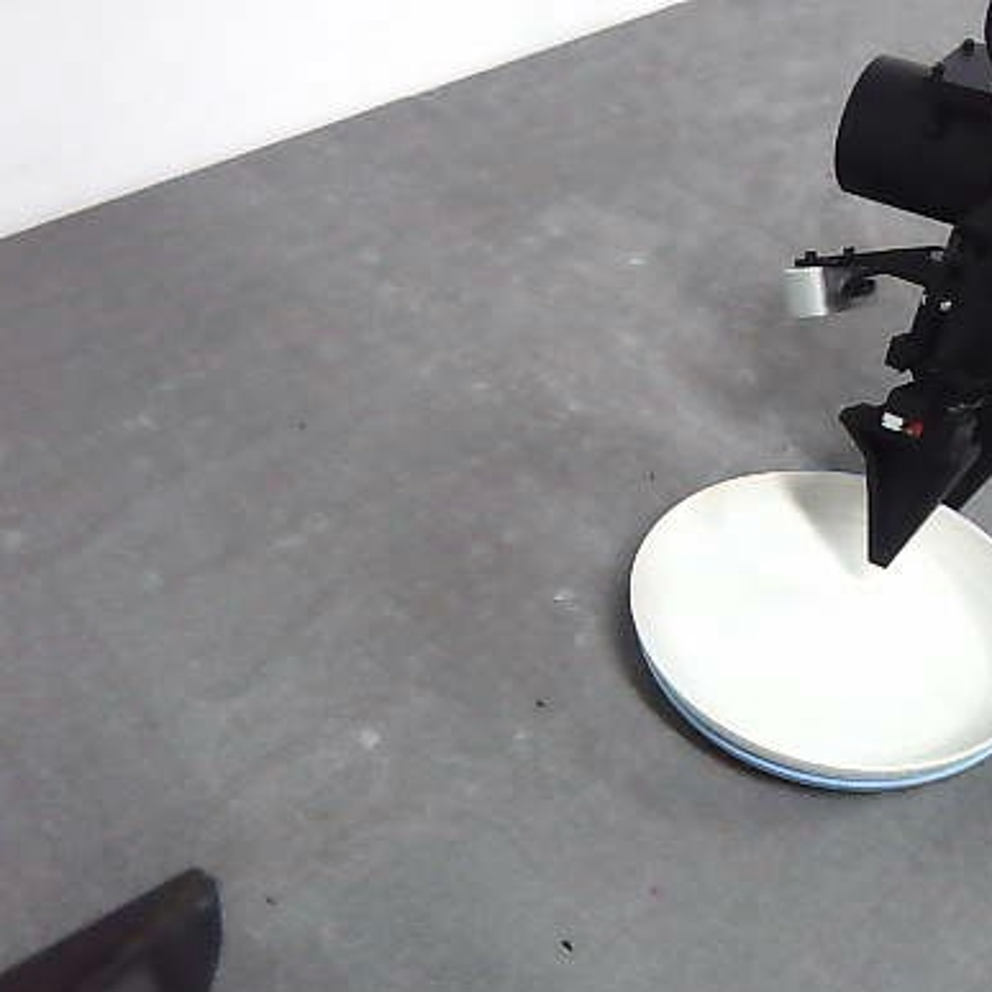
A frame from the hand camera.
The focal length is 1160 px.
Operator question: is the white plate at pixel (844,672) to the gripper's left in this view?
no
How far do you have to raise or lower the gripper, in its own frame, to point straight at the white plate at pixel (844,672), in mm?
down by 150 mm
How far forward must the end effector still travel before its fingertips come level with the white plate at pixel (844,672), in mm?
409 mm
